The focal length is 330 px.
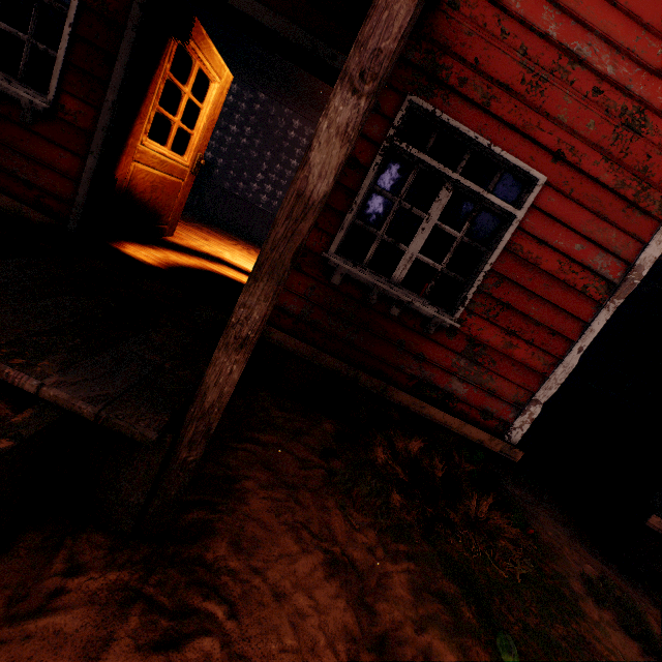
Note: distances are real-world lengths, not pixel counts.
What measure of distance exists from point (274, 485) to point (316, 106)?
982 cm

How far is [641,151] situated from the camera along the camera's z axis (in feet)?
9.39

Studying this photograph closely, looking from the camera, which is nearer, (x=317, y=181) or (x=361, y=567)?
(x=317, y=181)

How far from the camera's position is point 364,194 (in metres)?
2.98

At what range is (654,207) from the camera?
9.80ft

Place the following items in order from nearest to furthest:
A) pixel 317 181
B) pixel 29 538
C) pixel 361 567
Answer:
pixel 317 181 < pixel 29 538 < pixel 361 567

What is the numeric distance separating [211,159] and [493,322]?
33.0 feet

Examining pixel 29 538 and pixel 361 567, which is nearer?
pixel 29 538

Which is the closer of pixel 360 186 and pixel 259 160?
pixel 360 186

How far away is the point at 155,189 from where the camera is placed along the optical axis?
12.1 ft

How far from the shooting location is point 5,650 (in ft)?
3.97

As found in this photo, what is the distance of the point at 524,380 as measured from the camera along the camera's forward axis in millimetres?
3441

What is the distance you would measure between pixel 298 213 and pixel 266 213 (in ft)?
32.7

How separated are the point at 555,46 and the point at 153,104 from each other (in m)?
3.46

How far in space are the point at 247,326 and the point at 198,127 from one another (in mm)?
3710

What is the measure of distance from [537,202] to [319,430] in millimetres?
2943

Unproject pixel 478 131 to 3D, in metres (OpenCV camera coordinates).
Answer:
(1.26, -1.70, 2.83)

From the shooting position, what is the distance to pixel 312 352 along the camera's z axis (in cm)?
326

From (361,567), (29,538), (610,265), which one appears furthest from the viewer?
(610,265)

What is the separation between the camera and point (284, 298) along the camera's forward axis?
10.6 ft

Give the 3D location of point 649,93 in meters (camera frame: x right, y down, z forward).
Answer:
(2.65, -1.98, 2.76)

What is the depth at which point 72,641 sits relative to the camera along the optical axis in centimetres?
130

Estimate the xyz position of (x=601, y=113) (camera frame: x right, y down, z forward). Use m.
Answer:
(2.28, -1.83, 2.79)
